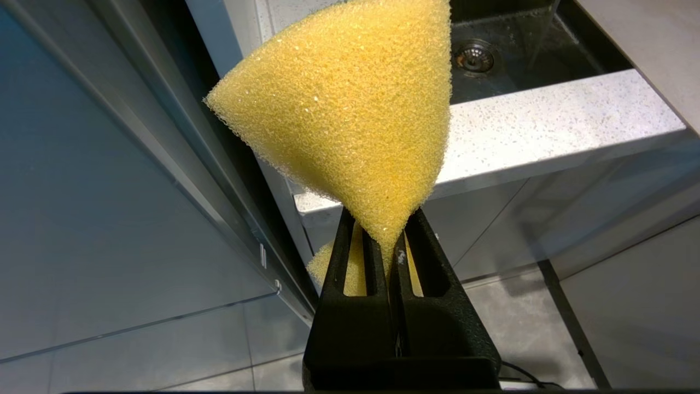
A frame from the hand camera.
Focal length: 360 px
How broad is the drain? Give it in centimeters. Roughly is fine.
9 cm.
